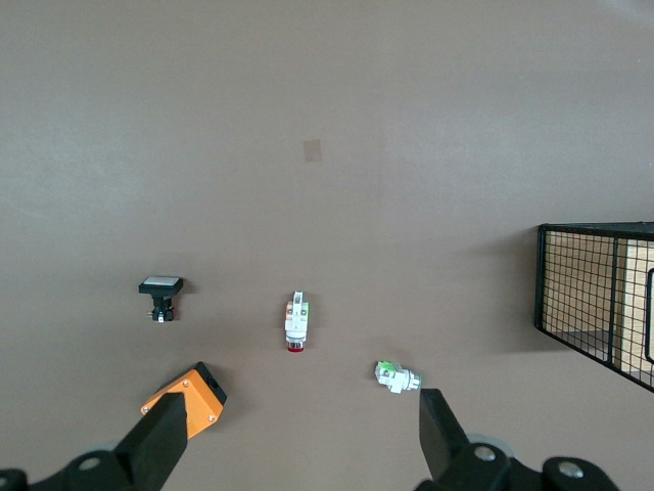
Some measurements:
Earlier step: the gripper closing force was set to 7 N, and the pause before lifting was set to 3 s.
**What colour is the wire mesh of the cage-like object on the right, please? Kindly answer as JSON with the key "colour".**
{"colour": "black"}

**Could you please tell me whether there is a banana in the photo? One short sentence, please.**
No, there is no banana in the photo.

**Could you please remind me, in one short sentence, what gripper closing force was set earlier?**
The gripper closing force was set to 7 N.

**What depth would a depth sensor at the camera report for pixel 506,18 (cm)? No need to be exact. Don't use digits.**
Fifty-four centimetres.

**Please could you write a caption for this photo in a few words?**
Small parts scattered near a gripper

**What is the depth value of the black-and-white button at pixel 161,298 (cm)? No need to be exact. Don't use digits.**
Fifty-five centimetres.

